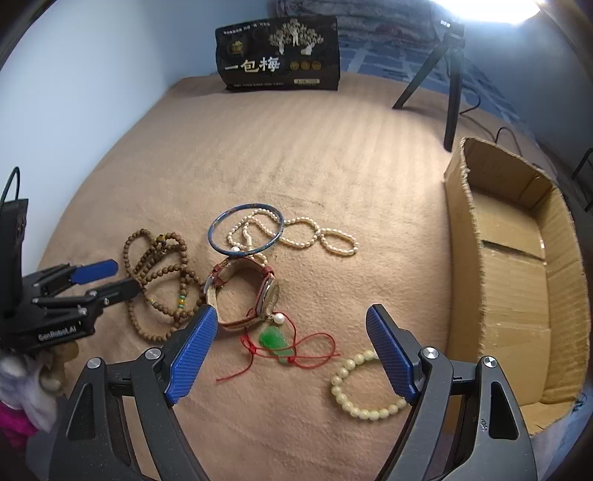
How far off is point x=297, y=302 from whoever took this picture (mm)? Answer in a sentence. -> In this image, the depth of point x=297, y=302 is roughly 173 millimeters.
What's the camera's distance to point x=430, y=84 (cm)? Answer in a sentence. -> In this image, the depth of point x=430, y=84 is roughly 38.4 centimeters.
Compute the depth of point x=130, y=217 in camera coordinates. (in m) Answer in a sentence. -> Point x=130, y=217 lies at roughly 0.247 meters from the camera.
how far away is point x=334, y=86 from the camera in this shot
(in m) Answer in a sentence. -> The z-distance from the camera to point x=334, y=86 is 0.336 meters.
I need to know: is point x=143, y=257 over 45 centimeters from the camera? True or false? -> false
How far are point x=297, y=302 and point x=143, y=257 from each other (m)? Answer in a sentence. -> The vector from point x=297, y=302 to point x=143, y=257 has a length of 0.169 meters.
